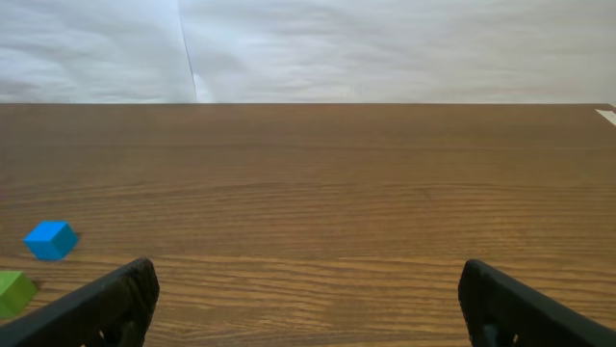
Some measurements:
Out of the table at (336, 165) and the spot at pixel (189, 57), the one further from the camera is the spot at pixel (189, 57).
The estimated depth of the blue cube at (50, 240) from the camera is 293 millimetres.
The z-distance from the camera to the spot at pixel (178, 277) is 289 millimetres.
